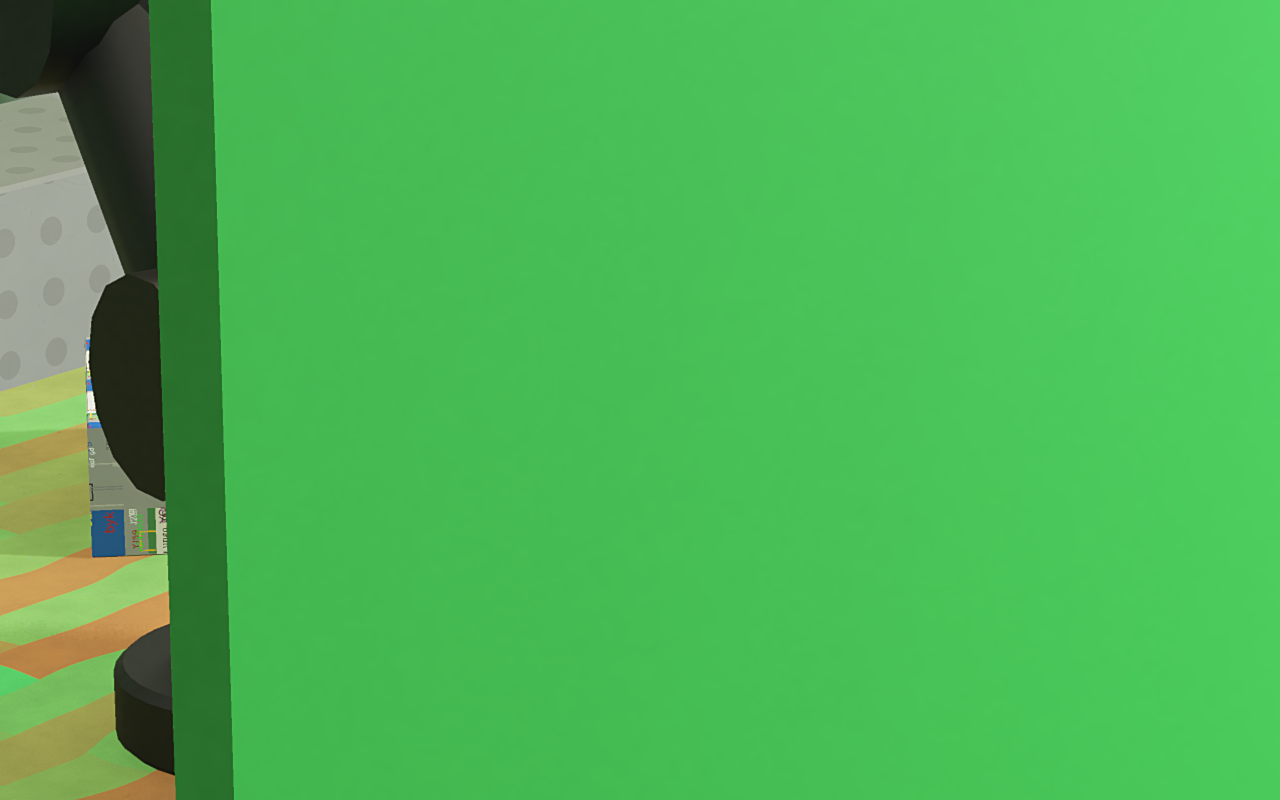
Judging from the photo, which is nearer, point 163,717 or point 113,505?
point 163,717

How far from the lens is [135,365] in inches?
62.54

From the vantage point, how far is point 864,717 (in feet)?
3.728

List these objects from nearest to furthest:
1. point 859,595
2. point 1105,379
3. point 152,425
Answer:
1. point 859,595
2. point 1105,379
3. point 152,425

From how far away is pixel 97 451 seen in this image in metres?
1.858

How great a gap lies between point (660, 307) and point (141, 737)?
0.655m

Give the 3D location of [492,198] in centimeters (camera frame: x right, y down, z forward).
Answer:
(-3.6, -5.0, 96.0)

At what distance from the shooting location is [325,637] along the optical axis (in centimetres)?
94.2

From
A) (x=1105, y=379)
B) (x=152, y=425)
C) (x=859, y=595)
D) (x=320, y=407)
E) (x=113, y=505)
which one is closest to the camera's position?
(x=320, y=407)

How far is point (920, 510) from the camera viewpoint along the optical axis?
1.139m

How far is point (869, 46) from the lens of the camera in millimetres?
1074

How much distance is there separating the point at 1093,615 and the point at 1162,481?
0.052m

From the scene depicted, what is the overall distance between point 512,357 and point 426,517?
1.85 inches

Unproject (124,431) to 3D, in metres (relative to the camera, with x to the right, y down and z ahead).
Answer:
(-0.213, 0.013, 1.606)

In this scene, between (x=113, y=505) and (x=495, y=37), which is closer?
(x=495, y=37)

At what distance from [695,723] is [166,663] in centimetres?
61.2

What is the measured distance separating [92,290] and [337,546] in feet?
7.516

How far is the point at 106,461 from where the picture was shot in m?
1.861

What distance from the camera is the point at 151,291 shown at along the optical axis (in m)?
1.567

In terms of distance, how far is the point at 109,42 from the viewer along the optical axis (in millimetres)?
1612

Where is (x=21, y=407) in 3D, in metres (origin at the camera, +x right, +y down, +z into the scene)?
(-0.335, 0.004, 2.107)

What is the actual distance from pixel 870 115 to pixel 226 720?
274 millimetres

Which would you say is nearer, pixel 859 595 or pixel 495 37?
pixel 495 37
